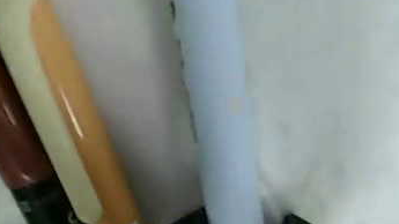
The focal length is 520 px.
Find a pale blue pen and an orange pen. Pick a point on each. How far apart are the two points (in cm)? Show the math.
Pale blue pen: pixel (216, 96), depth ≈ 11.5 cm
Orange pen: pixel (73, 118), depth ≈ 13.1 cm
Offset across the image ≈ 3.7 cm
Depth offset = 13.1 − 11.5 = 1.6 cm
Total distance = √(offset across the image² + depth offset²) = √(3.7² + 1.6²) = 4.0 cm
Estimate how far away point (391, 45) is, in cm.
13.0
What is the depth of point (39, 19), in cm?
12.5
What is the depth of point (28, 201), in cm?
13.6
